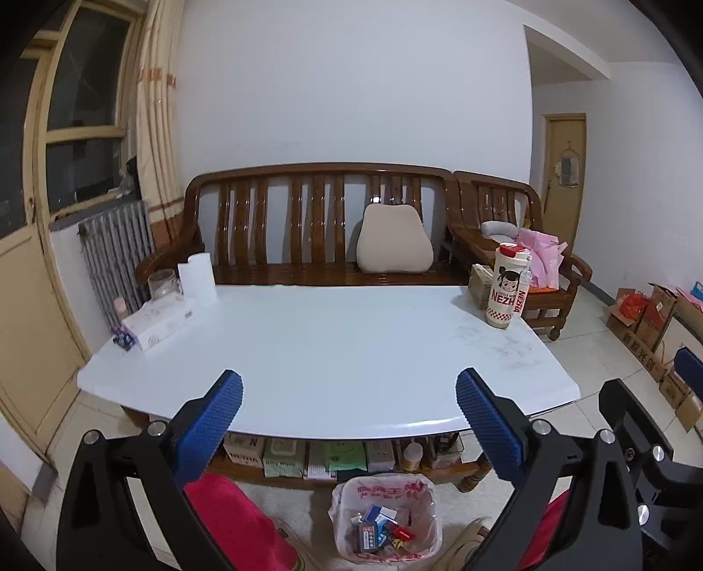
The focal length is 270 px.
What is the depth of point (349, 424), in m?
0.36
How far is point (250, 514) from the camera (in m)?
0.27
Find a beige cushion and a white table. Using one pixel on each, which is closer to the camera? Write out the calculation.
Beige cushion: at (393, 243), depth ≈ 138.5 cm
White table: at (334, 351), depth ≈ 51.4 cm
Comparison: 51.4 < 138.5
Closer to the camera: white table
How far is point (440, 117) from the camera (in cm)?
133.0
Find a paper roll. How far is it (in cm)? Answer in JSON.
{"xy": [197, 279], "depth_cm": 60.9}
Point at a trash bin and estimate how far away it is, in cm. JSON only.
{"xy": [386, 525], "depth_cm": 51.4}
